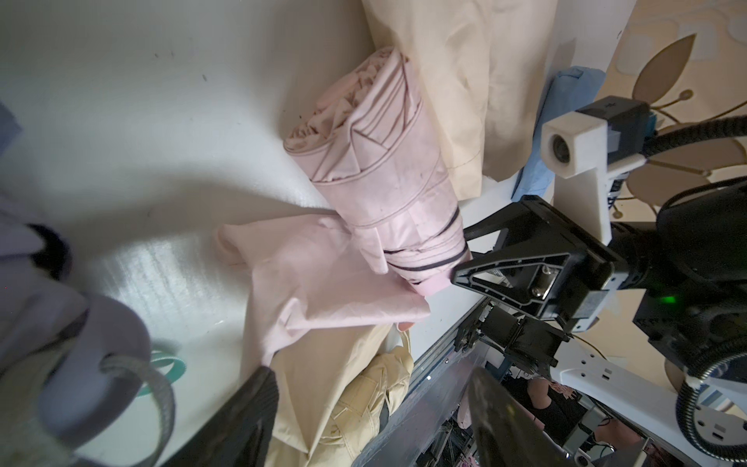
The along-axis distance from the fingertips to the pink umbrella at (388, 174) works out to 4.7cm.
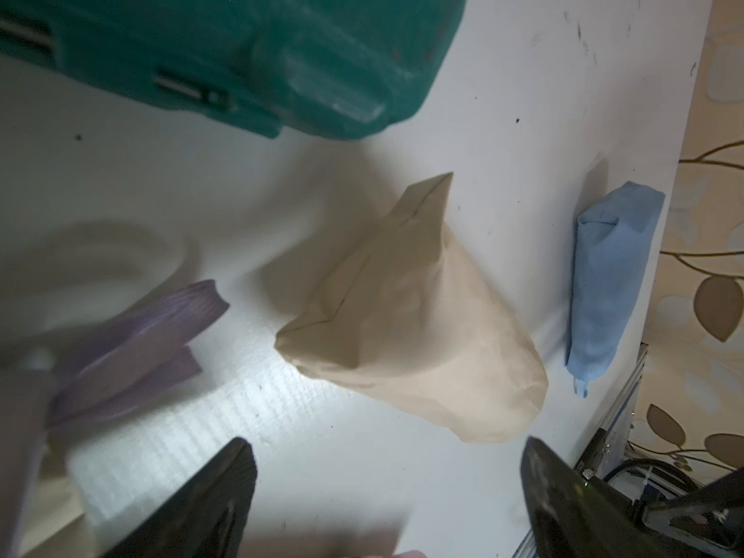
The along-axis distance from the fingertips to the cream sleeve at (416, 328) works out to 1.8cm.
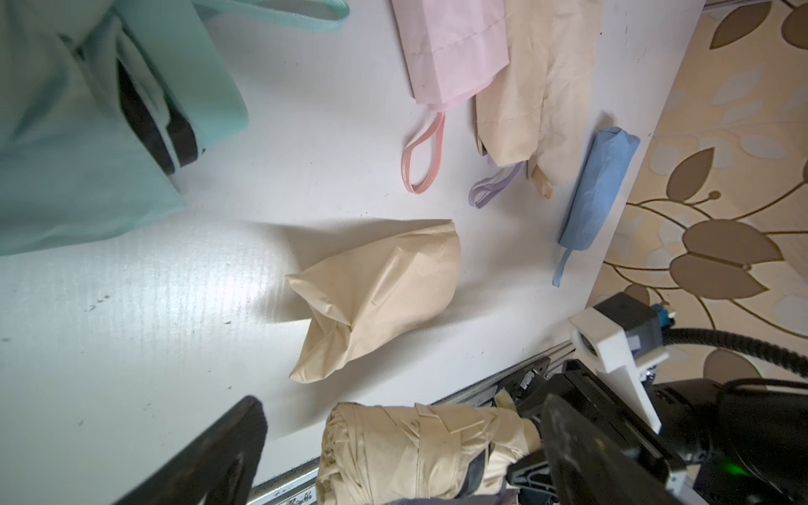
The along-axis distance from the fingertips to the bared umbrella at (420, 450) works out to 4.8cm.
